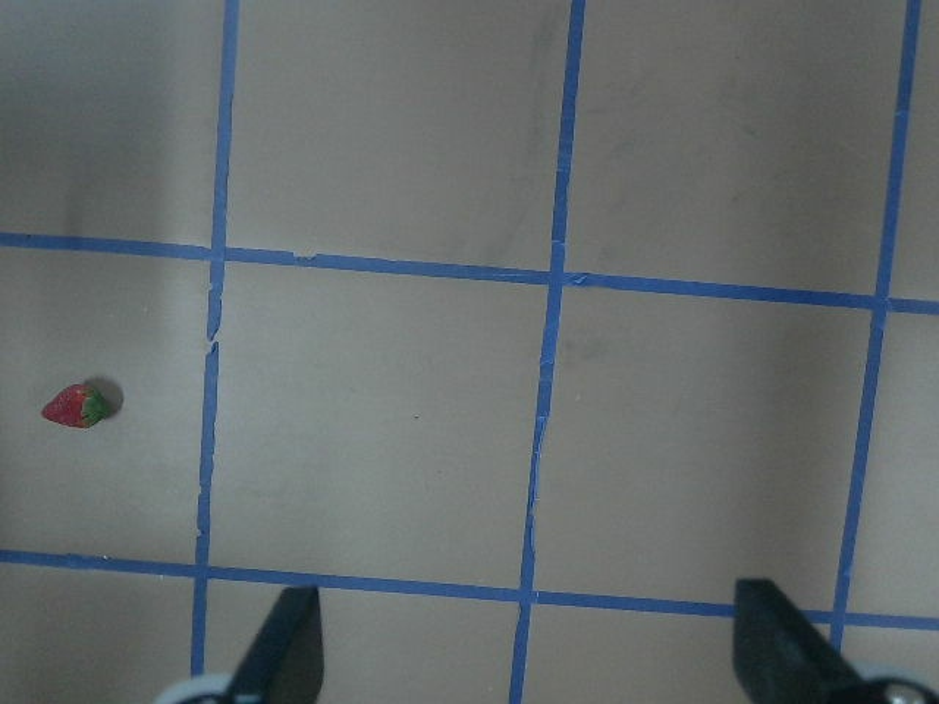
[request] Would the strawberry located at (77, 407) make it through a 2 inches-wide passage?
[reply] Yes.
